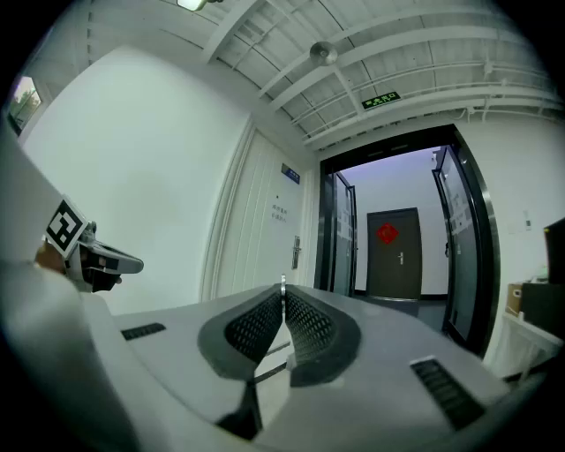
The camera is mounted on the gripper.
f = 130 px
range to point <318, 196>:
5.8 feet.
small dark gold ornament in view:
No.
